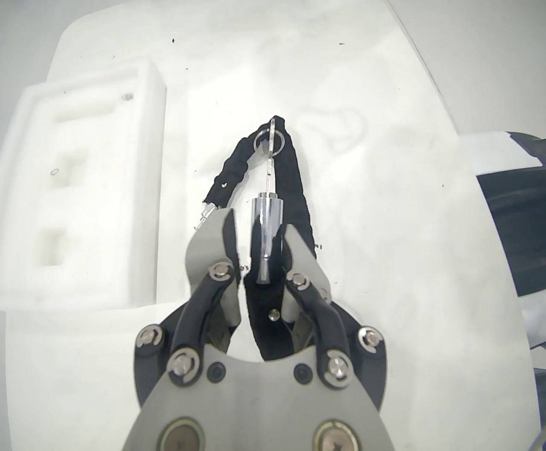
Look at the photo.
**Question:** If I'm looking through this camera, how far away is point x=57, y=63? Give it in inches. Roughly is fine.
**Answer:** 13

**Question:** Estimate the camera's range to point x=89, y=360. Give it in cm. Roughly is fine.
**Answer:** 20

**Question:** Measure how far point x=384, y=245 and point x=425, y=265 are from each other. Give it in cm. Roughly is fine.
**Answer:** 5

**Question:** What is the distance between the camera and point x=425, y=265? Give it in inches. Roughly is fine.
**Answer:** 8

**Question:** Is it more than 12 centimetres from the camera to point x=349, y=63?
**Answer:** yep

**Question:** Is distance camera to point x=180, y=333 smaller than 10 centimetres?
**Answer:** yep

